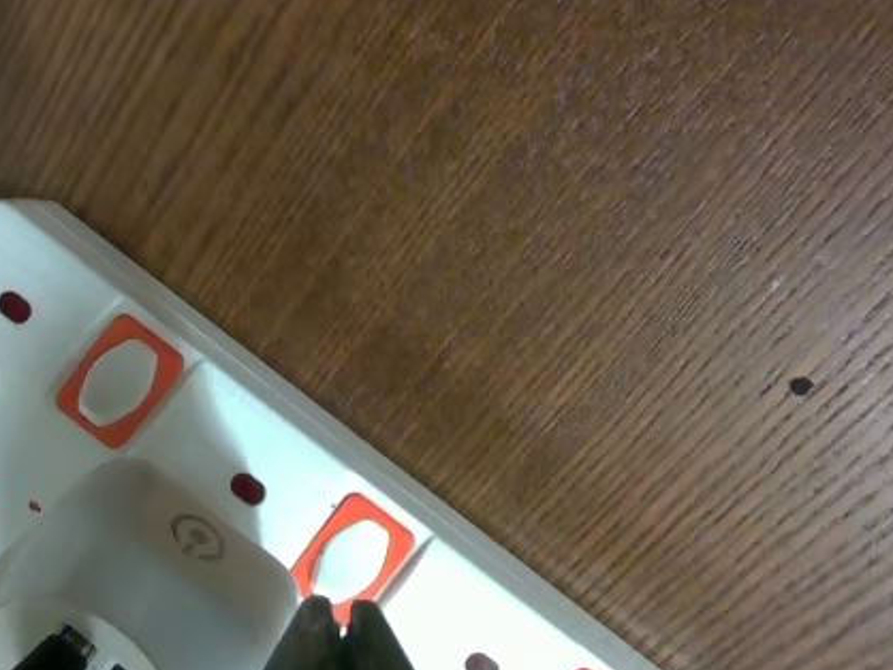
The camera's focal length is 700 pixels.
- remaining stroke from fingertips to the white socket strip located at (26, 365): 4.6 cm
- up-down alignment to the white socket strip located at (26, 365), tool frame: Up: 2.0 cm
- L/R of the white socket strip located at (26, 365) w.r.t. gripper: Left
